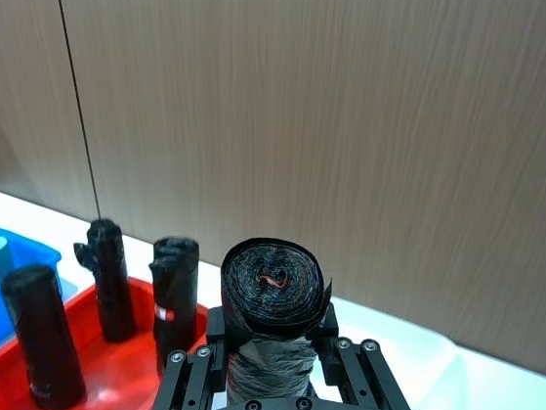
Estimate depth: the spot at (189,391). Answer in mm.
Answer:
Approximately 125 millimetres
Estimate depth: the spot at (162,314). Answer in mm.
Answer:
Approximately 406 millimetres
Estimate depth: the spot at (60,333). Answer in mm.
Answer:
Approximately 365 millimetres
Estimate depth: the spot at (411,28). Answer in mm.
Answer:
Approximately 381 millimetres
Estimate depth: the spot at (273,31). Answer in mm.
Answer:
Approximately 442 millimetres
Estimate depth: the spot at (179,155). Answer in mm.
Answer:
Approximately 576 millimetres
